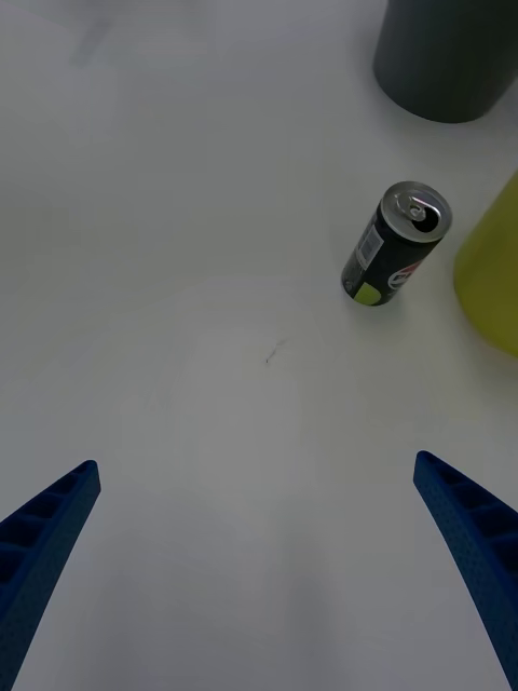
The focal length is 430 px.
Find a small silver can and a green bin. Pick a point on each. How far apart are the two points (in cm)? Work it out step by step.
Small silver can: pixel (393, 247), depth: about 30.2 cm
Green bin: pixel (492, 271), depth: about 34.2 cm
Gap across the image: about 9.5 cm
Depth gap = 34.2 - 30.2 = 4.0 cm
Total distance = sqrt(gap across the image^2 + depth gap^2) = sqrt(9.5^2 + 4.0^2) = 10.3 cm
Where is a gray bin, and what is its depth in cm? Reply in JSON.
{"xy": [449, 55], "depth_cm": 41.2}
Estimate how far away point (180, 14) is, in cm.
48.1
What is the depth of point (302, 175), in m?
0.43
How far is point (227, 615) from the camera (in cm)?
27.9
